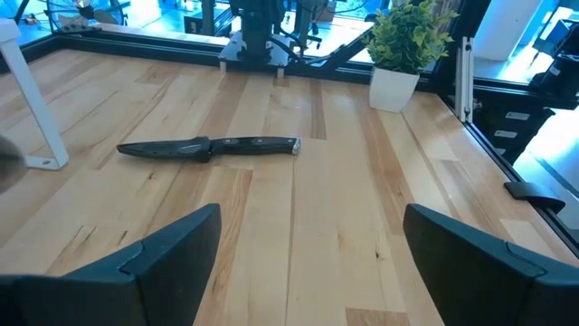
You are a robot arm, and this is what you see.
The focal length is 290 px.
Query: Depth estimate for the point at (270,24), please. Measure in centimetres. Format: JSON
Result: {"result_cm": 51.9}
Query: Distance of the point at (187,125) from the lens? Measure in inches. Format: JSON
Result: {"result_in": 15.0}
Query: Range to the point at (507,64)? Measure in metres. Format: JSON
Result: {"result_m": 3.396}
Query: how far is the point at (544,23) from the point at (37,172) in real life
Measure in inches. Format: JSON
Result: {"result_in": 184.0}
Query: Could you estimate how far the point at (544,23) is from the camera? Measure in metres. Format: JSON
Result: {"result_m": 3.331}
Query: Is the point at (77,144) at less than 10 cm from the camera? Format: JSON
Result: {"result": false}
